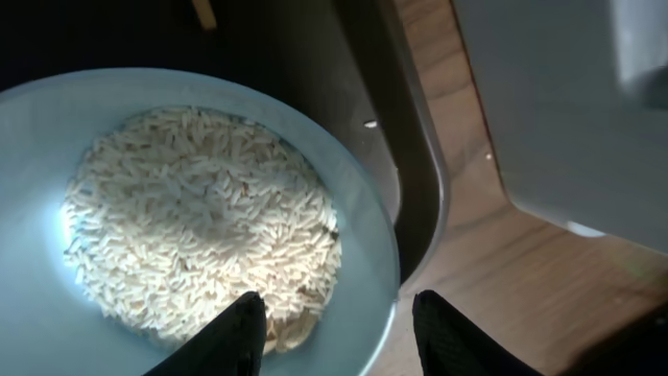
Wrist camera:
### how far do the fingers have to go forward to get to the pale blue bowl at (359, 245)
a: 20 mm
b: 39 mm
a

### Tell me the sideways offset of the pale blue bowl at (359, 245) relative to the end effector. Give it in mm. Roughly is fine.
right: 8 mm

